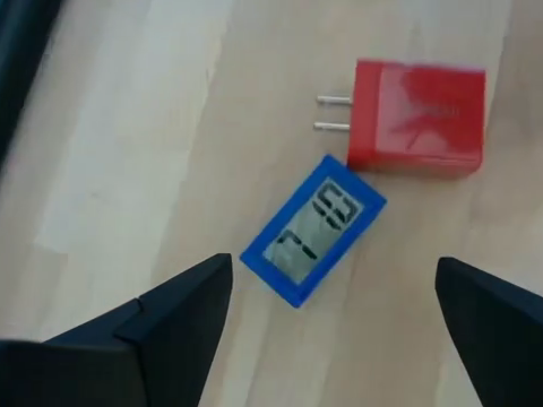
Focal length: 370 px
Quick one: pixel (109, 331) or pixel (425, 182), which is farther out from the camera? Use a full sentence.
Between pixel (425, 182) and pixel (109, 331), the one lying at greater depth is pixel (425, 182).

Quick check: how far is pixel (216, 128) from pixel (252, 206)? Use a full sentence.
Between pixel (216, 128) and pixel (252, 206), the distance is 0.045 metres.

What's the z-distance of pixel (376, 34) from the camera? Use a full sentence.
Measured from the camera, pixel (376, 34) is 0.185 metres away.

